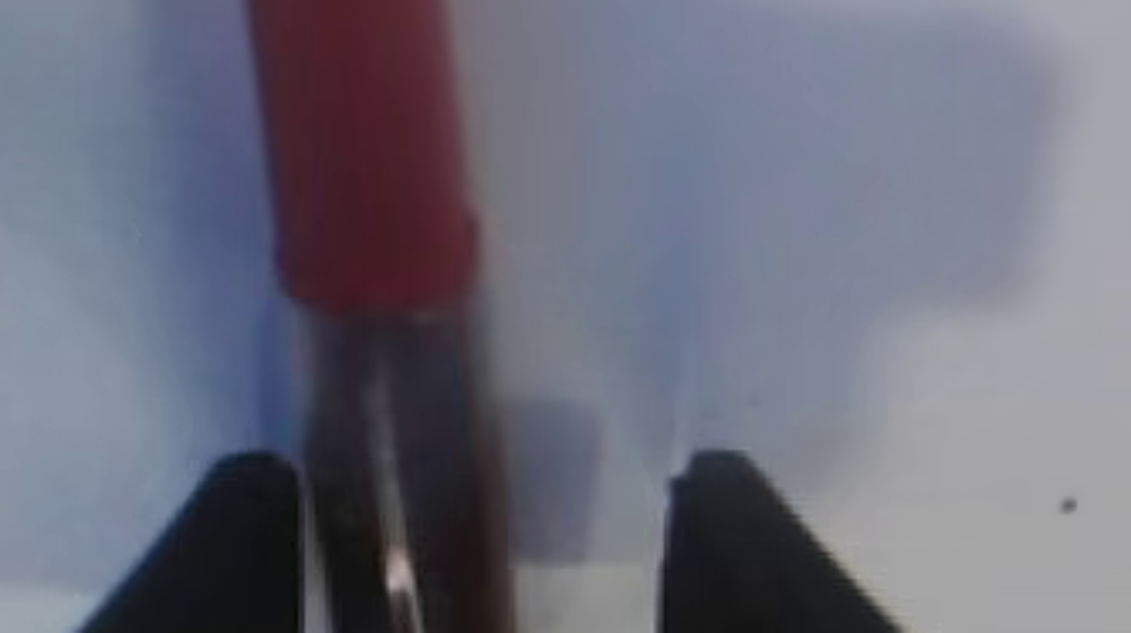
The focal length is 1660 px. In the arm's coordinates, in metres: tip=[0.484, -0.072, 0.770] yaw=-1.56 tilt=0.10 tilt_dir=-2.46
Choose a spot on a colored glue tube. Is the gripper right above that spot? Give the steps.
Colored glue tube: at (391, 394)
Spot straight below the gripper: (487, 573)
Offset right in the image: about -0.007 m
Offset up in the image: about 0.017 m
Image right, in the arm's axes = (cos(yaw), sin(yaw)) = (cos(-1.56), sin(-1.56)) = (0.011, -1.000)
Image up, in the arm's axes = (-sin(yaw), cos(yaw)) = (1.000, 0.011)
Move = offset right * image right + offset up * image up = -0.007 * (0.011, -1.000) + 0.017 * (1.000, 0.011) = (0.017, 0.007) m
New position = tip + move = (0.484, -0.072) + (0.017, 0.007) = (0.501, -0.065) m
Distance to move = sqrt(0.017^2 + 0.007^2) = 0.018 m
Lined up (within 0.02 m)? 0.018 < 0.02, so yes
